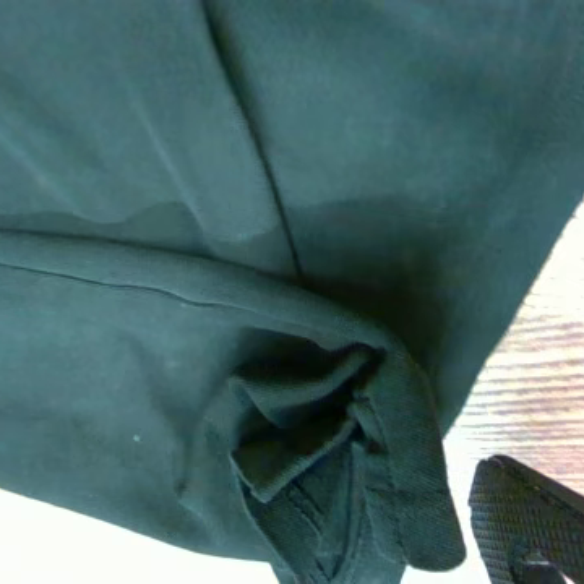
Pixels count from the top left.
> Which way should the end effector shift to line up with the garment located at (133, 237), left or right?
Left, no doubt.
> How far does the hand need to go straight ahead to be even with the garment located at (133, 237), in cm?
Around 12.7 centimeters to go.
